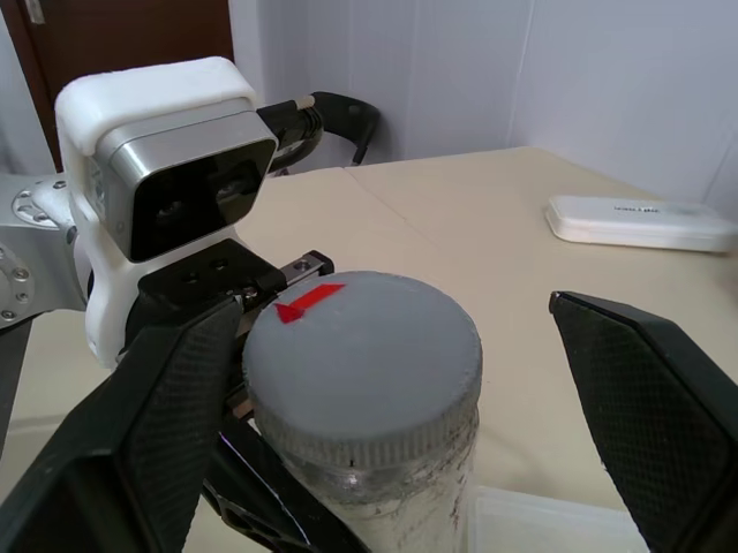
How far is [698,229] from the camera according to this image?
0.51 m

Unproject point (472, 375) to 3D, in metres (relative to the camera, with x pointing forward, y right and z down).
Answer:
(0.088, 0.022, 0.020)

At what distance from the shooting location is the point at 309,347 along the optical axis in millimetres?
90

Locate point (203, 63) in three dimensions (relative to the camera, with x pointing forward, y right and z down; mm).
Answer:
(113, -39, -51)

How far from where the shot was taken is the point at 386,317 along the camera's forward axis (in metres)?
0.10

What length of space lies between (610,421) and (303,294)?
0.07 m

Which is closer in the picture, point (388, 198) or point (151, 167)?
point (151, 167)

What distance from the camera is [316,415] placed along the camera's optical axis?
82 millimetres

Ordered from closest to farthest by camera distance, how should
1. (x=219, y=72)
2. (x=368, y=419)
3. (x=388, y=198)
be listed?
(x=368, y=419) < (x=219, y=72) < (x=388, y=198)

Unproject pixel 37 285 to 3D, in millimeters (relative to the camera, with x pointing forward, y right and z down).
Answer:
(191, -137, 7)

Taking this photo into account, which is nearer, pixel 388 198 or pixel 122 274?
pixel 122 274

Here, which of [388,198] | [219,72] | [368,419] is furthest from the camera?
[388,198]

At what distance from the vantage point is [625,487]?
7.5 cm

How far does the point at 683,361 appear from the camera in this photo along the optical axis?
0.07 m

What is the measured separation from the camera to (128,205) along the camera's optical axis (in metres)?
0.10

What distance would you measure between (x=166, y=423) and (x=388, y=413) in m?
0.04

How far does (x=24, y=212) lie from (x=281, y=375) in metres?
0.16

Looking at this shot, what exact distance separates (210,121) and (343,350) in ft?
0.21

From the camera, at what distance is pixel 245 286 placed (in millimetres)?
136

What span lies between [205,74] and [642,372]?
112 millimetres

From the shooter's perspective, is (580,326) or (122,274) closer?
(580,326)

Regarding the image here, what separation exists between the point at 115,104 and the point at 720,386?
121 millimetres

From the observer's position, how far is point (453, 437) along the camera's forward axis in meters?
0.09
